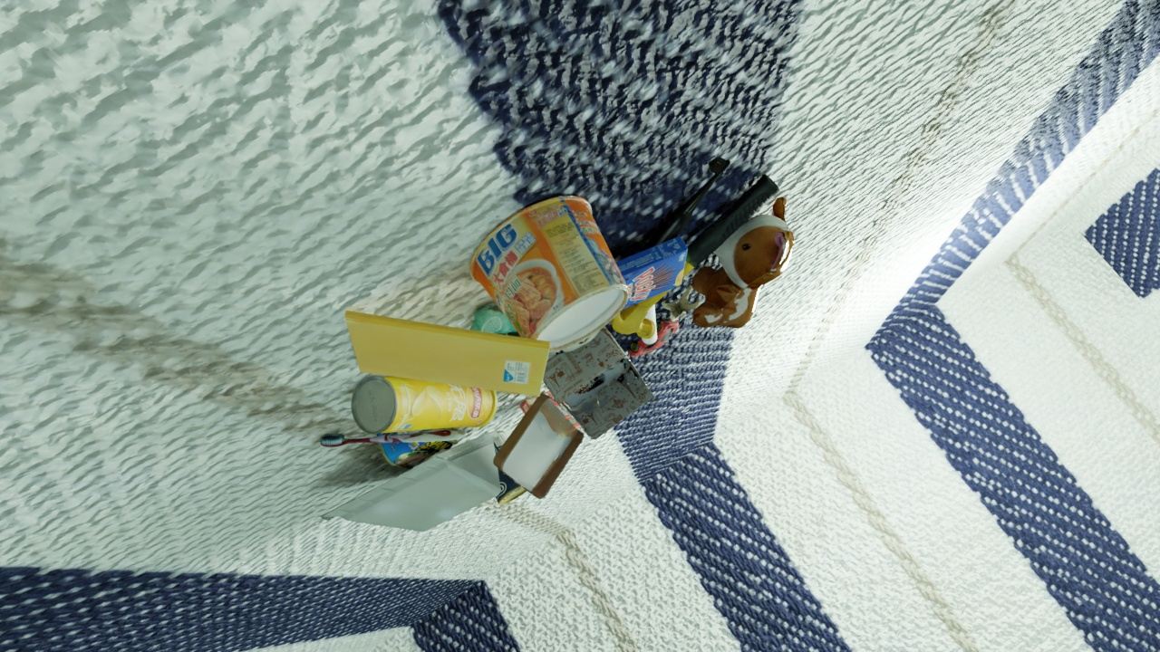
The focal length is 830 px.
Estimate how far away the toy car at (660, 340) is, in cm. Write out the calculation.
Opposite edges: (630, 357), (678, 321)
Real size across the view ≈ 10.3 cm
Apparent size = √((678 - 630)² + (357 - 321)²) = 60 px
Distance from the camera = focal length · real size / apparent size = 830 · 10.3 / 60 = 142.5 cm
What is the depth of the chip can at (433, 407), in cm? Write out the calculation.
Opposite edges: (351, 404), (497, 404)
Real size across the view ≈ 18.6 cm
Apparent size = 497 - 351 = 146 px
Distance from the camera = focal length · real size / apparent size = 830 · 18.6 / 146 = 105.7 cm
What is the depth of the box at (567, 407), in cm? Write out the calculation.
Opposite edges: (498, 499), (638, 372)
Real size across the view ≈ 29.7 cm
Apparent size = √((638 - 498)² + (499 - 372)²) = 189 px
Distance from the camera = focal length · real size / apparent size = 830 · 29.7 / 189 = 130.4 cm
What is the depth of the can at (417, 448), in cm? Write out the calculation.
Opposite edges: (384, 459), (465, 434)
Real size across the view ≈ 11.9 cm
Apparent size = √((465 - 384)² + (459 - 434)²) = 85 px
Distance from the camera = focal length · real size / apparent size = 830 · 11.9 / 85 = 116.2 cm
